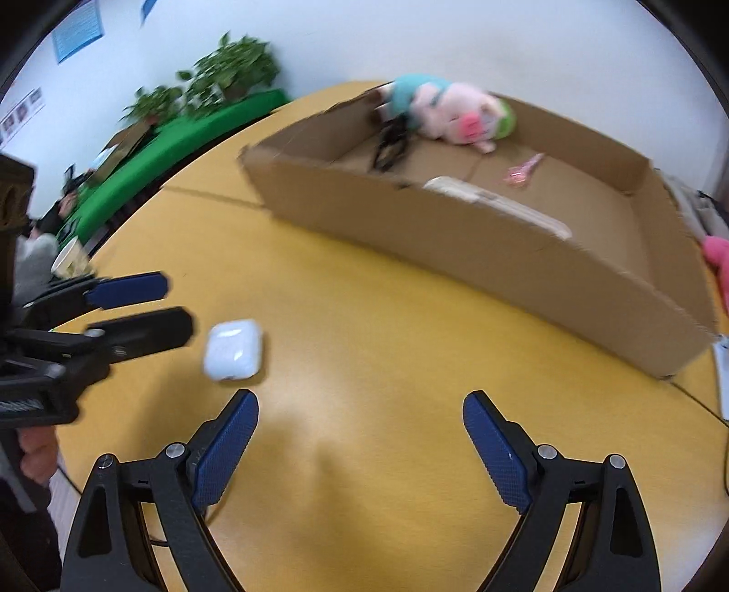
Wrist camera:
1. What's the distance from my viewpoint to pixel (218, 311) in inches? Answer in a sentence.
That's 8.6 inches.
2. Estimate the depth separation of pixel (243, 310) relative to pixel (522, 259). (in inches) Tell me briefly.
Estimated 2.8 inches.
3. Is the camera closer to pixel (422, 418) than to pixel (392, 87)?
yes
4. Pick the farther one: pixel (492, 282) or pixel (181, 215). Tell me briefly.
Looks like pixel (181, 215).
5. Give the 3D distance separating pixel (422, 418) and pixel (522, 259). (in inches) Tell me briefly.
Roughly 4.4 inches.
